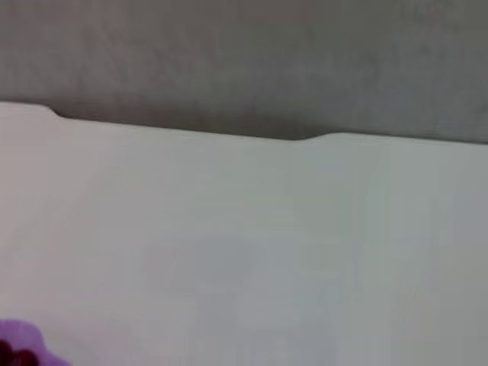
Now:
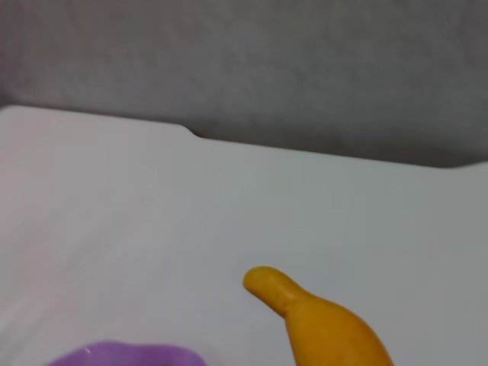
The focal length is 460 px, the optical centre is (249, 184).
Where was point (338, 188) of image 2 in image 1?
[195, 161]
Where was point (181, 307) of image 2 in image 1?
[25, 287]
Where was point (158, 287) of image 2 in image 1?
[0, 269]
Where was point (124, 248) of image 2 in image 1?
out of view
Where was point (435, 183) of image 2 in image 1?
[281, 153]
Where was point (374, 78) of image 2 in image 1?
[225, 54]
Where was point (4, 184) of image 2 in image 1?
out of view
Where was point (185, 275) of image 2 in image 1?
[31, 254]
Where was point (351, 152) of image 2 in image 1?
[211, 127]
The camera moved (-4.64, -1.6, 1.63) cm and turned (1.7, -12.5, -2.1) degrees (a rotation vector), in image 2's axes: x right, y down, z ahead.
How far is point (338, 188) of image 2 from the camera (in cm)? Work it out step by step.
Match in image 1: (195, 161)
Lens distortion: small
Without the rotation = (195, 161) rotated by (-1.7, 12.5, 2.1) degrees = (296, 175)
Shift in x = 296 − 338 = -42 px
Pixels from centre = 296 − 249 = 47 px
Depth = (focal length × move right − pixels from centre × move ahead) ÷ shift = (460 × (-4.64) − 47 × 1.63) ÷ (-42) = (-2134.4 − 76.61) ÷ (-42) = -2211.01 ÷ (-42) = 52.6 cm
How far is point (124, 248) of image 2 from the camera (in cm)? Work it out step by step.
Match in image 1: out of view, so can't triangulate
Depth by eye ≈ 51.6 cm
